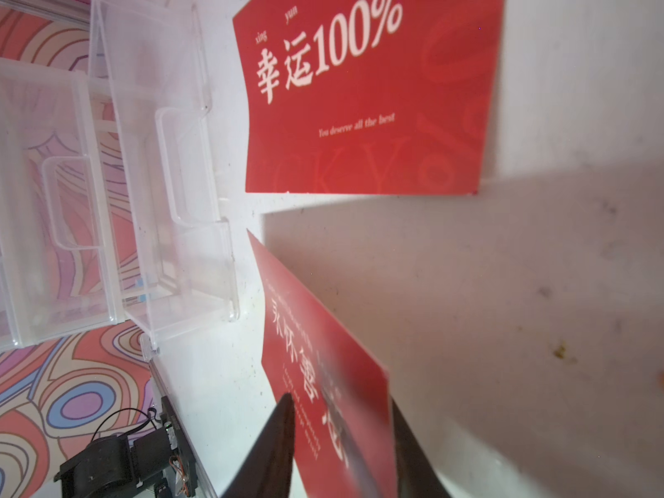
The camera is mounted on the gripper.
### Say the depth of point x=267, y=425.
About 3 in.

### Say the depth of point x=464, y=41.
About 3 in.

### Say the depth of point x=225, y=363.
About 11 in.

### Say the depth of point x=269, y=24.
About 6 in.

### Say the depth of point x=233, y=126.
About 7 in.

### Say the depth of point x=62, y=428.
About 26 in.

